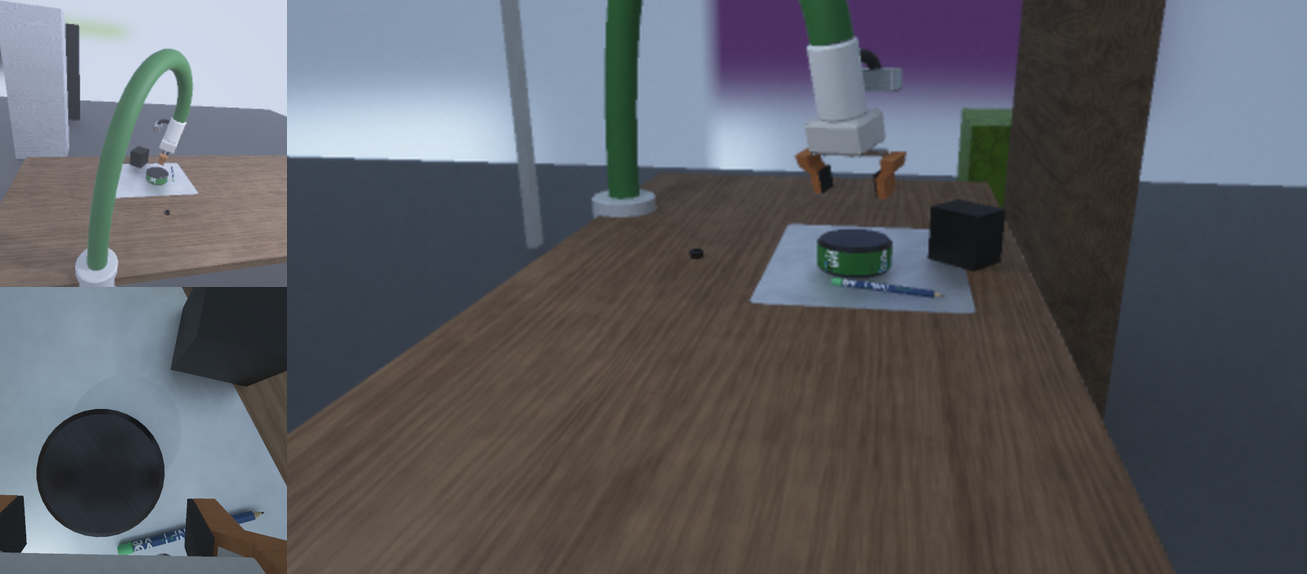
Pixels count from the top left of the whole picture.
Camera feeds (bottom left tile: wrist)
farther object (the can at (100, 473) | point (273, 506)): Point (273, 506)
farther object (the pencil at (175, 536) | the block at (245, 331)): The pencil
farther object (point (68, 309) | point (275, 306)): Point (68, 309)
